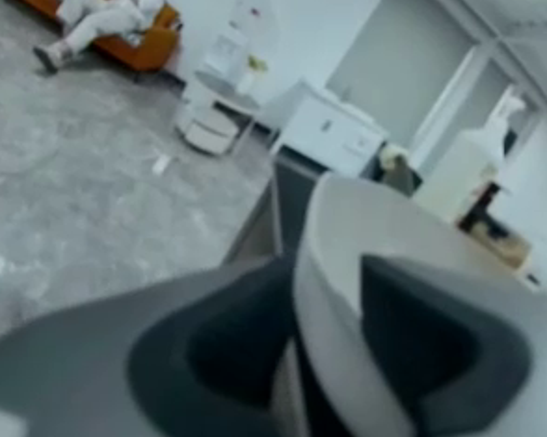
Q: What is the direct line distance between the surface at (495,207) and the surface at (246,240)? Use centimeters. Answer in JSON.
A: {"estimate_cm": 484.8}
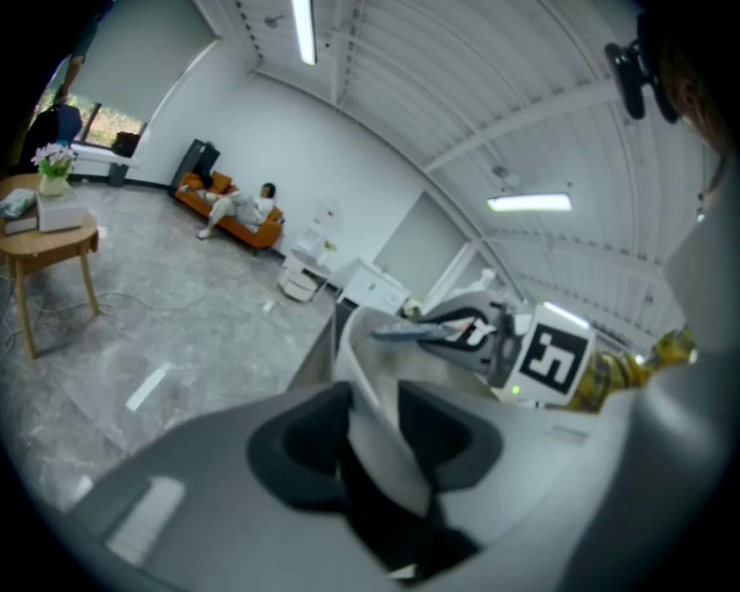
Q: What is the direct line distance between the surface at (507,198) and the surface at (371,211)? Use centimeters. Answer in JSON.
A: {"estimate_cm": 198.7}
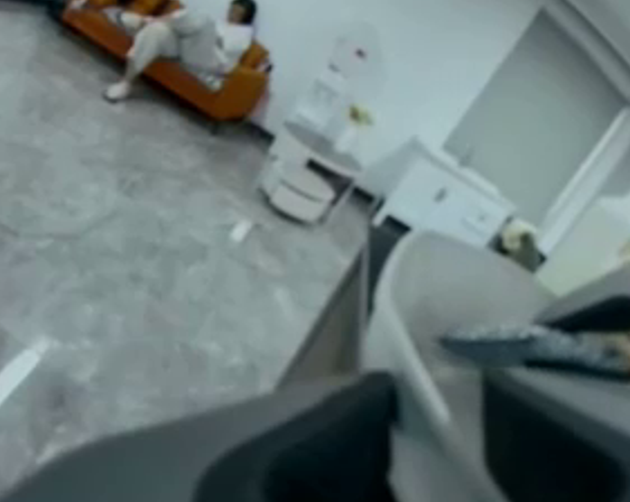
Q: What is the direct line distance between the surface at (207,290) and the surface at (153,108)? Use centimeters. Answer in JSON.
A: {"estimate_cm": 160.0}
